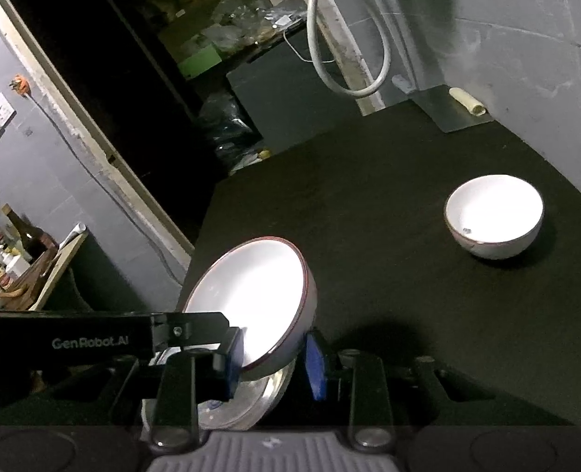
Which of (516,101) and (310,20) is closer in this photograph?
(516,101)

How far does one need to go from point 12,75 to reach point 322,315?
1.056m

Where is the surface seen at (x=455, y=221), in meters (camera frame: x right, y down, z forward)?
(0.135, -0.013, 0.258)

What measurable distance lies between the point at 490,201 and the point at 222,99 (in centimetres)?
175.6

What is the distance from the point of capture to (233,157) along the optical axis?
1.734 m

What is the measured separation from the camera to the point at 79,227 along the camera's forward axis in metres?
0.979

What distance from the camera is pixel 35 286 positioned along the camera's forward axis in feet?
2.516

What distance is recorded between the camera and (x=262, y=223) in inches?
18.24

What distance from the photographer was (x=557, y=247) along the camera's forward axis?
217 mm

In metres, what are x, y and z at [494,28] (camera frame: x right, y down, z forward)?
(0.218, -0.221, 0.266)

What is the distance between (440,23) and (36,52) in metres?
0.994

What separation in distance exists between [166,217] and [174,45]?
1288 mm

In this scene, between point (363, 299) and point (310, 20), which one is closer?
point (363, 299)

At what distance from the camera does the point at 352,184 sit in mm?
429

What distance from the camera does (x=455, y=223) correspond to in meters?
0.257

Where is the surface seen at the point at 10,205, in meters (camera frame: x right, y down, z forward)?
(-0.988, -0.124, 0.913)

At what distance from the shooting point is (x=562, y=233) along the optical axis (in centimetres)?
22.1

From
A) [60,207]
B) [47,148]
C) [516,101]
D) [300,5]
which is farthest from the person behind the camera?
[300,5]

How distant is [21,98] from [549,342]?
119.3 centimetres

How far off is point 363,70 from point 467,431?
826mm

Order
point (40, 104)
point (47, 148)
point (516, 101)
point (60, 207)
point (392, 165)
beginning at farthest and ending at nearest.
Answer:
point (60, 207) > point (47, 148) > point (40, 104) > point (392, 165) > point (516, 101)

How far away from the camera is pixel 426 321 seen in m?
0.239

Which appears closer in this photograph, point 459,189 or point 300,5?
point 459,189
